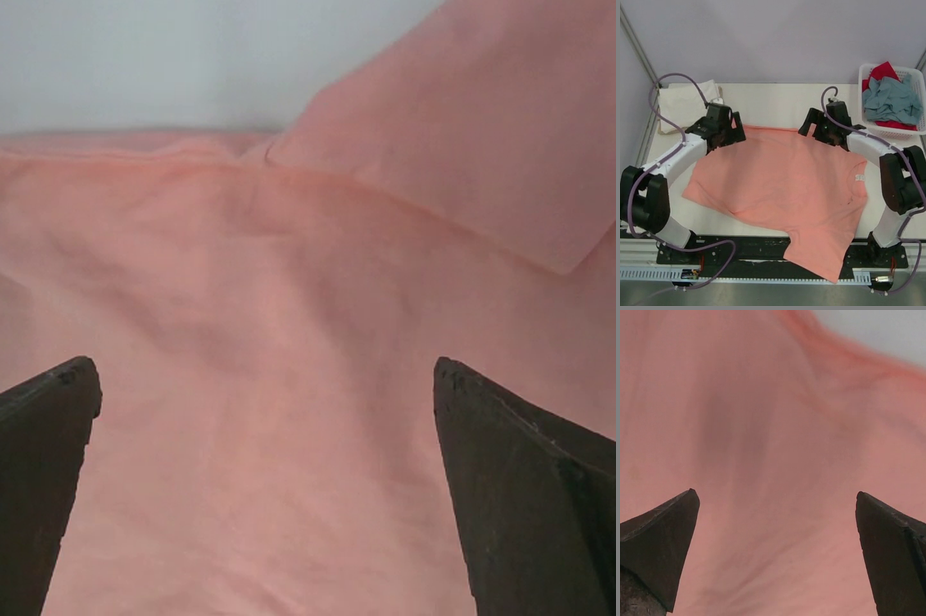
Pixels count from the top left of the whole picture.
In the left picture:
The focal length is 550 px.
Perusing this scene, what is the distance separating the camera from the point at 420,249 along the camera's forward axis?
0.635 feet

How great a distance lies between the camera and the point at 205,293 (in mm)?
238

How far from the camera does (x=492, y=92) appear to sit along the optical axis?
17.6 centimetres

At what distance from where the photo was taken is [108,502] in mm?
289

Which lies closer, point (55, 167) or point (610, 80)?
point (610, 80)

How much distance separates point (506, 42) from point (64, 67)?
0.653ft

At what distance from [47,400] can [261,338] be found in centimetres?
11.9

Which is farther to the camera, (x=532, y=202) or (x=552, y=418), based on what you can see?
(x=532, y=202)

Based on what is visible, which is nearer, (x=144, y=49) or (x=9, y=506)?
(x=9, y=506)

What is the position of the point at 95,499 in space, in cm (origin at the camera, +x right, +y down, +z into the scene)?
(-11.6, 10.4, 29.3)

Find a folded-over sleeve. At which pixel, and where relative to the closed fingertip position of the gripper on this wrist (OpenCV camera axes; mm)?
(565, 129), offset (91, -71, 19)

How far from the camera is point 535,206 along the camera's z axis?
175mm

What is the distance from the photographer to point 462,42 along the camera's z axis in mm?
177

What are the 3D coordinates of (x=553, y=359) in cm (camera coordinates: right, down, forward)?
(7.9, 1.7, 18.0)

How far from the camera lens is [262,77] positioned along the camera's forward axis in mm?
210

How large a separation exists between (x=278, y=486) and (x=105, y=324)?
116 millimetres

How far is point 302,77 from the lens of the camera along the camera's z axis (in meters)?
0.203

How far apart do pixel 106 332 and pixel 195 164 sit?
97 millimetres
